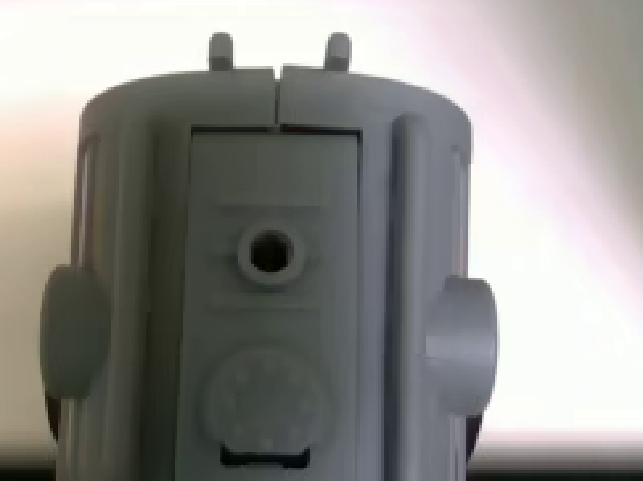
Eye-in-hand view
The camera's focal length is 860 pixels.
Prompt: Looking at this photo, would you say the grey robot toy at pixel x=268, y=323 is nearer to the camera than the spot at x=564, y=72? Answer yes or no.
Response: Yes

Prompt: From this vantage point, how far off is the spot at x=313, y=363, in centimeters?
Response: 8.0 cm

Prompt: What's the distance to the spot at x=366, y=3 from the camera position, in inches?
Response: 10.0 in

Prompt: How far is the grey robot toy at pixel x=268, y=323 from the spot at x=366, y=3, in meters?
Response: 0.189 m

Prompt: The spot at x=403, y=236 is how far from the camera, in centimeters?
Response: 8.4 cm

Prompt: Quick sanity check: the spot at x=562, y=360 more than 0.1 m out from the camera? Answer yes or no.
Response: Yes

